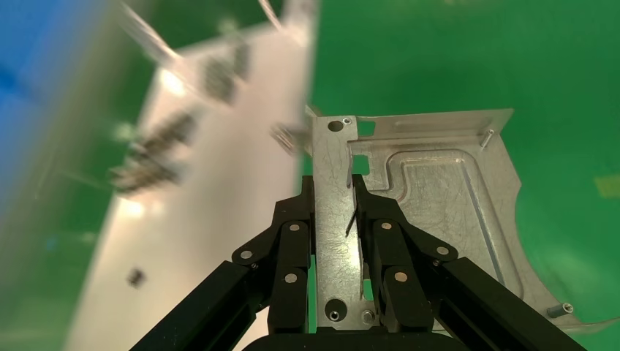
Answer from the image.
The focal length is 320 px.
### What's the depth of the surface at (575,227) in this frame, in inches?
Depth: 11.8 in.

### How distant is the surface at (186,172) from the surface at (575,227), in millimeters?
~603 mm

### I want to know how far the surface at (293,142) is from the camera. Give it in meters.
Roughly 0.450 m.

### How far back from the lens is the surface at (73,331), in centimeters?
Maybe 56.0 cm.

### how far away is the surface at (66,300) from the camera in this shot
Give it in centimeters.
Estimated at 59.9 cm.

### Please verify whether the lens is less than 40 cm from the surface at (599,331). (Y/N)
Y.

